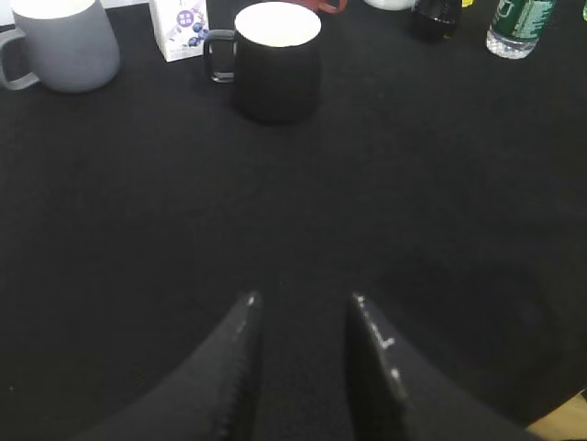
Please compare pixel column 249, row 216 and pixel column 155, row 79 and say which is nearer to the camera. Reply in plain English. Pixel column 249, row 216 is closest.
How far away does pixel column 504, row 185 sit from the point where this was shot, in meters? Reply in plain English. Its depth is about 0.406 metres.
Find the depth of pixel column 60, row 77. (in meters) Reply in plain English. The camera is 0.447 metres from pixel column 60, row 77.
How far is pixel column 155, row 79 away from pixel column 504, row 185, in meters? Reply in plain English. Roughly 0.370 metres.
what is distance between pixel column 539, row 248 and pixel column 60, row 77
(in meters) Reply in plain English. It comes to 0.460 metres.
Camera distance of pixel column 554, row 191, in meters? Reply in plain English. Maybe 0.403 metres.
